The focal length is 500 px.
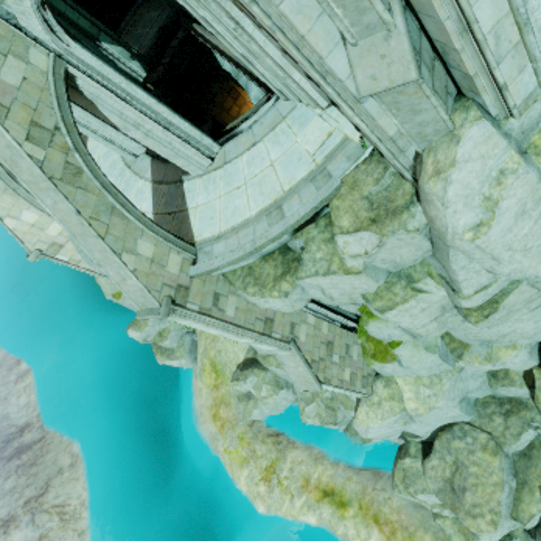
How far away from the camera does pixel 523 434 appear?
1606cm

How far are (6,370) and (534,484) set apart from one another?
44.0m

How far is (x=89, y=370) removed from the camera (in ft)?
137

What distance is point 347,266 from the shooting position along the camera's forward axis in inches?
415

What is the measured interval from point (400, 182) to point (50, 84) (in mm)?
7131

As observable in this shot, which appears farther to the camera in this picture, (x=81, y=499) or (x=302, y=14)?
(x=81, y=499)

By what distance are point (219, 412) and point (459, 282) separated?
22.9m

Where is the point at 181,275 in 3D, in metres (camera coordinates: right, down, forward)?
(-2.05, 0.07, 12.19)

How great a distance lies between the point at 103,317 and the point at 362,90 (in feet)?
139

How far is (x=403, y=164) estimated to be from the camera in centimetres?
824

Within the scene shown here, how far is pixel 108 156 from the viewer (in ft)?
56.5

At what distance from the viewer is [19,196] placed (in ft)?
50.1

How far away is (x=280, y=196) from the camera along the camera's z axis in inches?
446

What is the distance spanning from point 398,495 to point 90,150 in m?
18.6

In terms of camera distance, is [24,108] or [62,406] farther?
[62,406]

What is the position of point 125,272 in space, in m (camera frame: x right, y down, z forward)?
(-3.07, -0.01, 11.20)

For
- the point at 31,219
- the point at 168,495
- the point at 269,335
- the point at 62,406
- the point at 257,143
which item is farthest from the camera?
the point at 62,406

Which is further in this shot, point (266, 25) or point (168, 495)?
point (168, 495)

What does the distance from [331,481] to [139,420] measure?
64.1ft

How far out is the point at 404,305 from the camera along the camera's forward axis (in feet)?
36.0

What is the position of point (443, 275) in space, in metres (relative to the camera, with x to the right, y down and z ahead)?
(3.77, 0.09, 10.43)

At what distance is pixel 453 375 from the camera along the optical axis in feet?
54.4

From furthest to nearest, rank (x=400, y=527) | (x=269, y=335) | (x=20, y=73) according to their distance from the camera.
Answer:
(x=400, y=527), (x=269, y=335), (x=20, y=73)
